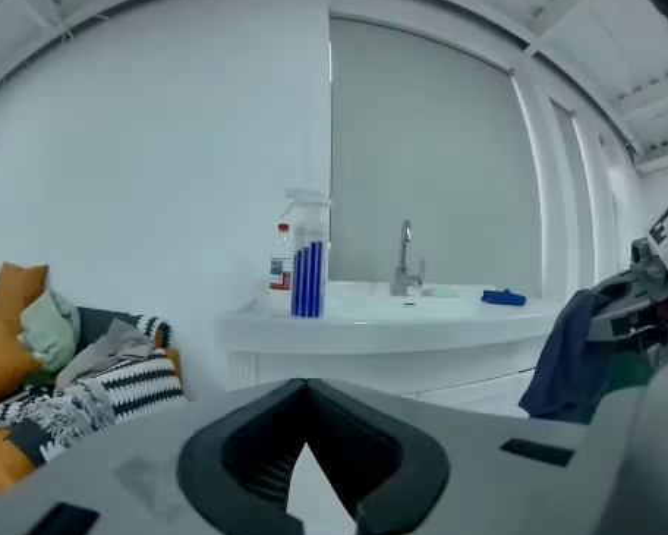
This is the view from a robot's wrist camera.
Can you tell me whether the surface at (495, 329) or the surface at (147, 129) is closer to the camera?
I'd say the surface at (495, 329).
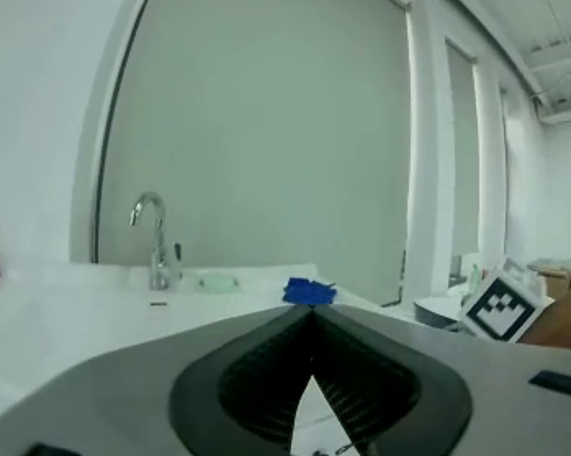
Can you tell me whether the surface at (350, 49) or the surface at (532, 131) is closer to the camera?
I'd say the surface at (350, 49).
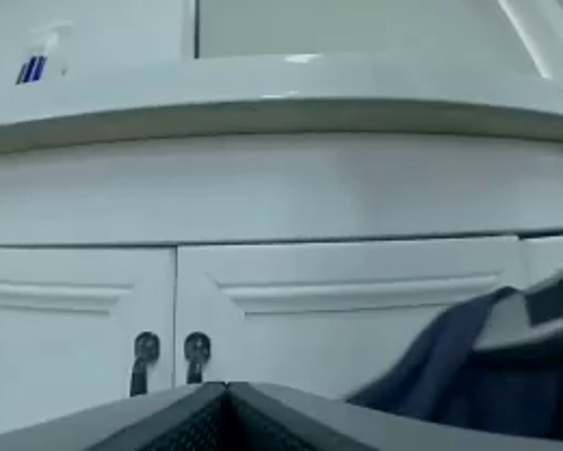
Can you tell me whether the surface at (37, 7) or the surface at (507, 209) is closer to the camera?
I'd say the surface at (507, 209).
